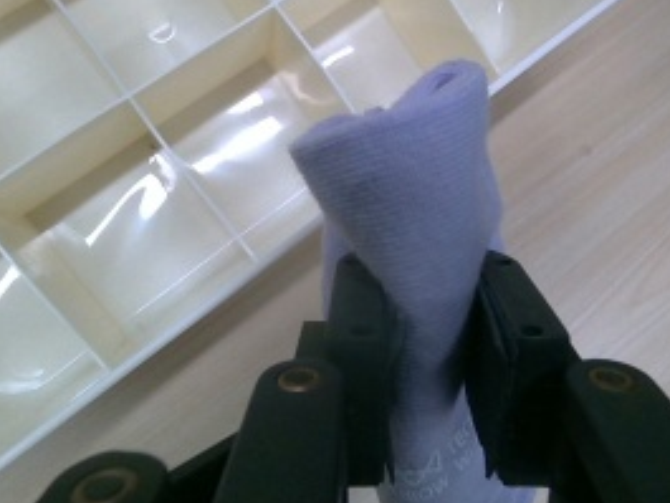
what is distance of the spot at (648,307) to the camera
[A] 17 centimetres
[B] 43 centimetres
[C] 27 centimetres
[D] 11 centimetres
C
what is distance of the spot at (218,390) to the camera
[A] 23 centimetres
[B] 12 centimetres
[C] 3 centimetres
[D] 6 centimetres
A
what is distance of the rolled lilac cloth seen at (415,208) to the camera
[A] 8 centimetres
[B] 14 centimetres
A
